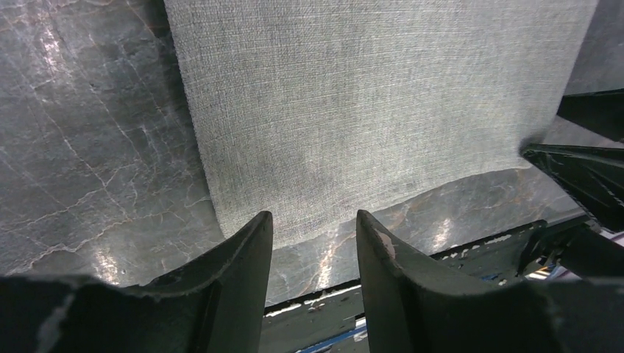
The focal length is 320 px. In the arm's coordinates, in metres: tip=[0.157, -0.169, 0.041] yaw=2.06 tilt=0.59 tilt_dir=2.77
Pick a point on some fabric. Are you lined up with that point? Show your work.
Fabric: at (367, 99)
Going straight down, the gripper lands at: (288, 188)
Offset right in the picture ~ 0.049 m
Offset up in the picture ~ 0.042 m
Picture right, in the arm's axes = (cos(yaw), sin(yaw)) = (cos(2.06), sin(2.06)) = (-0.470, 0.883)
Picture up, in the arm's axes = (-sin(yaw), cos(yaw)) = (-0.883, -0.470)
Move = offset right * picture right + offset up * picture up = 0.049 * (-0.470, 0.883) + 0.042 * (-0.883, -0.470) = (-0.060, 0.024) m
Target = tip + move = (0.157, -0.169) + (-0.060, 0.024) = (0.097, -0.145) m
Distance to move = sqrt((-0.060)**2 + 0.024**2) = 0.065 m
Lined up (within 0.02 m)? 0.065 >= 0.02, so no
